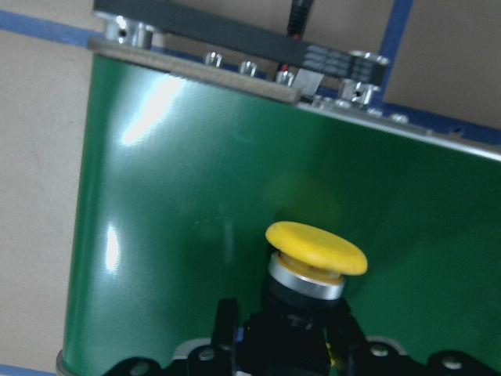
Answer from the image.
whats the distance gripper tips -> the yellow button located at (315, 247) My estimate: 4.4 centimetres.
